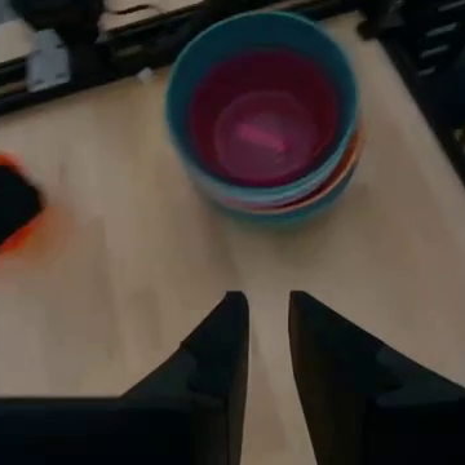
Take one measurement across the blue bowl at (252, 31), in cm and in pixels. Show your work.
True size ≈ 15.6 cm
Edge pixels: (165, 109), (357, 109)
Apparent size = 357 − 165 = 192 px
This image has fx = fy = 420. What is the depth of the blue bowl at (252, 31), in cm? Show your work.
Distance from the camera = focal length × true size ÷ apparent size = 420 × 15.6 ÷ 192 = 34.1 cm
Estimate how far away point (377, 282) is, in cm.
40.5
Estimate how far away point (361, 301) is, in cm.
40.0
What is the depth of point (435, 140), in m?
0.462
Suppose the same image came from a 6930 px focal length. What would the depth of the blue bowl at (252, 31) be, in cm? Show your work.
Distance from the camera = focal length × true size ÷ apparent size = 6930 × 15.6 ÷ 192 = 563.1 cm
